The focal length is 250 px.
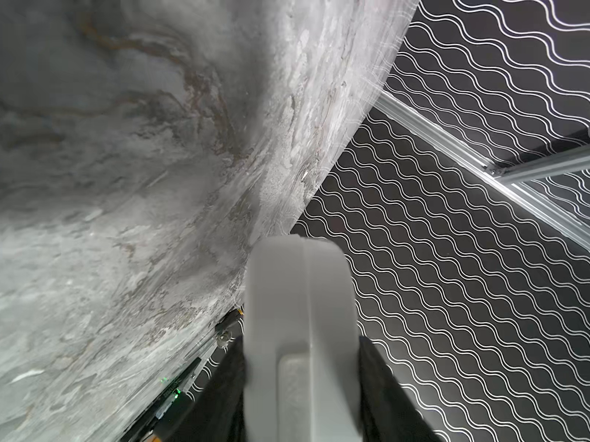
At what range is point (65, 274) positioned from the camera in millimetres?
97

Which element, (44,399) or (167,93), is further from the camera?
(44,399)

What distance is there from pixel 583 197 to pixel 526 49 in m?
0.42

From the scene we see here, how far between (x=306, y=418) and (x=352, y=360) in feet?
0.06

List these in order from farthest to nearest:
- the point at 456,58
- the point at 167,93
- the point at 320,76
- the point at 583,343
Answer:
the point at 583,343, the point at 456,58, the point at 320,76, the point at 167,93

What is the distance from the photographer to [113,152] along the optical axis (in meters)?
0.08

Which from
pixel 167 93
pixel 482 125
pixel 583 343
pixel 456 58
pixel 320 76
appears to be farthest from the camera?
pixel 583 343

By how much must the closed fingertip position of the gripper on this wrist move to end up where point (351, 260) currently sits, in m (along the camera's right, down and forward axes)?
(0.160, 0.057, 0.615)

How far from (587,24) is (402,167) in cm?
42.6

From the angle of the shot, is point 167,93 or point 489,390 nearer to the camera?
point 167,93

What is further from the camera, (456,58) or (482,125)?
(482,125)

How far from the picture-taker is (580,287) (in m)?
0.65

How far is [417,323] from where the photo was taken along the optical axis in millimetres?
684

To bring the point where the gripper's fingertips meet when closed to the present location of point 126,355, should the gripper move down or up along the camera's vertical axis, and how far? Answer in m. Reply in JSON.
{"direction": "down", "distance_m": 0.050}

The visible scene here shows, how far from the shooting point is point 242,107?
0.13 m

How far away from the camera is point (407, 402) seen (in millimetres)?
68

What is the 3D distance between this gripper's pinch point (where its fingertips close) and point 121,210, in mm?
88

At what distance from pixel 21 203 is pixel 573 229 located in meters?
1.01

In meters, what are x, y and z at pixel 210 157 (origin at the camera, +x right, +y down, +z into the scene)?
(-0.044, -0.032, 0.131)

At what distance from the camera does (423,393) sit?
2.220 feet

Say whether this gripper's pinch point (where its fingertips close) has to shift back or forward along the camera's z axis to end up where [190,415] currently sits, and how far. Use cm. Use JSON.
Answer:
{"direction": "back", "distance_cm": 3.1}

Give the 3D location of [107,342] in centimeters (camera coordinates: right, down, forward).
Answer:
(-11.4, 6.9, 15.9)

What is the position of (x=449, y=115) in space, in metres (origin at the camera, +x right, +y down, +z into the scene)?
(0.381, -0.245, 0.584)

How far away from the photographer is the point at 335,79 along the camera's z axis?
22.4cm

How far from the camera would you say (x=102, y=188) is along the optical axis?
0.09 meters

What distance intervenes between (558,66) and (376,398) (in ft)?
1.79

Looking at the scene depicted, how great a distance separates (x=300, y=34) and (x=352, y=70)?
0.15 m
